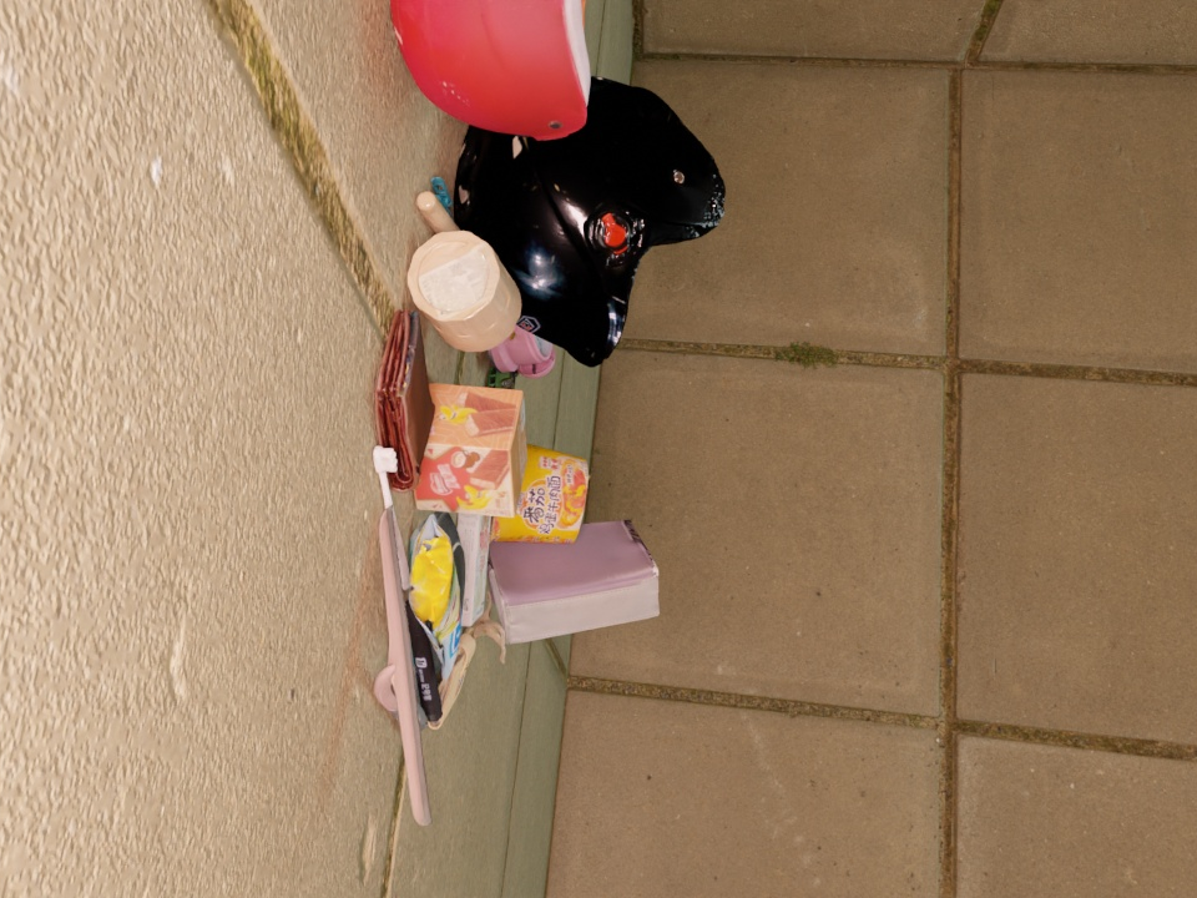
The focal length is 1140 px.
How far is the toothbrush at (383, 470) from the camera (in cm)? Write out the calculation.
Edges: (382, 446), (403, 590)
Real size across the line of sight ≈ 12.1 cm
Size in the image = √((403 - 382)² + (590 - 446)²) = 146 px
Distance = focal length · real size / size in the image = 1140 · 12.1 / 146 = 94.5 cm
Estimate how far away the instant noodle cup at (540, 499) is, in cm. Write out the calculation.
Edges: (538, 446), (538, 542)
Real size across the line of sight ≈ 11.8 cm
Size in the image = 542 - 446 = 96 px
Distance = focal length · real size / size in the image = 1140 · 11.8 / 96 = 140.1 cm
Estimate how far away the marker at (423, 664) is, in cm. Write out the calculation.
Edges: (410, 605), (428, 723)
Real size across the line of sight ≈ 11.1 cm
Size in the image = √((428 - 410)² + (723 - 605)²) = 119 px
Distance = focal length · real size / size in the image = 1140 · 11.1 / 119 = 106.3 cm
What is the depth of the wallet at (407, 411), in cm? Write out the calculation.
Edges: (398, 310), (409, 491)
Real size across the line of sight ≈ 14.8 cm
Size in the image = √((409 - 398)² + (491 - 310)²) = 181 px
Distance = focal length · real size / size in the image = 1140 · 14.8 / 181 = 93.2 cm
